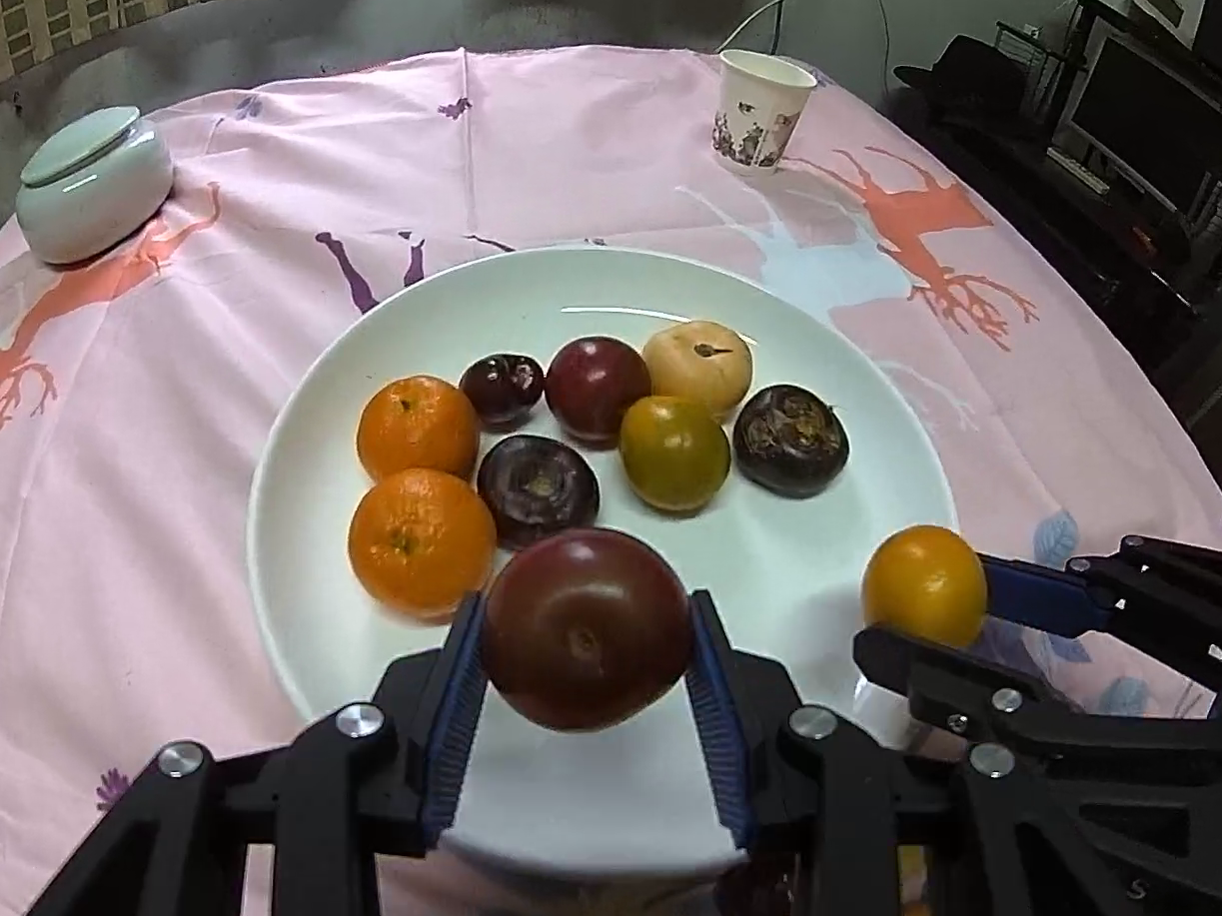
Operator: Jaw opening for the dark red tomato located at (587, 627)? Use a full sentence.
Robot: The estimated width of the dark red tomato located at (587, 627) is 3.7 cm.
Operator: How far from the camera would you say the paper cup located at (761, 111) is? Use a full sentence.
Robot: From the viewpoint of this photo, the paper cup located at (761, 111) is 36.7 cm away.
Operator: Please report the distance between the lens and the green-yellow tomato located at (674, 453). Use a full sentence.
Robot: The distance from the camera to the green-yellow tomato located at (674, 453) is 20.7 cm.
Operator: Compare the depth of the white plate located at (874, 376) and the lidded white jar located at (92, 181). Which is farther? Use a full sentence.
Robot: Comparing how far the white plate located at (874, 376) and the lidded white jar located at (92, 181) are from the camera, the farther is the lidded white jar.
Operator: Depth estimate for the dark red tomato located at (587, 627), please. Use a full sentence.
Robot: The dark red tomato located at (587, 627) lies at roughly 9.9 cm from the camera.
